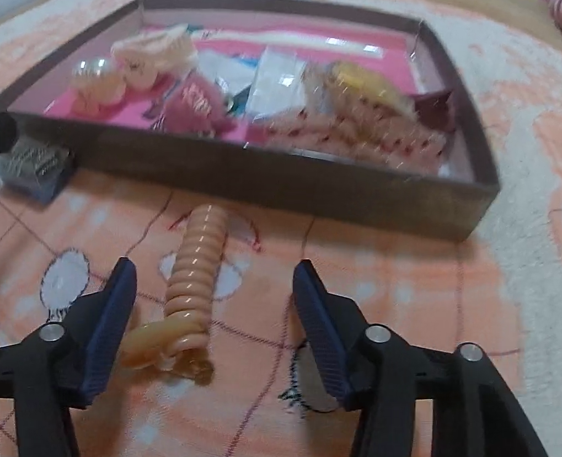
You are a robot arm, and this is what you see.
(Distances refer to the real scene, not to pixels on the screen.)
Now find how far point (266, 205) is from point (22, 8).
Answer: Approximately 720 millimetres.
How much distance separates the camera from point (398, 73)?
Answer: Roughly 258 millimetres from the viewpoint.
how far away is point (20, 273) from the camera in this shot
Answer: Roughly 124 millimetres from the viewpoint.
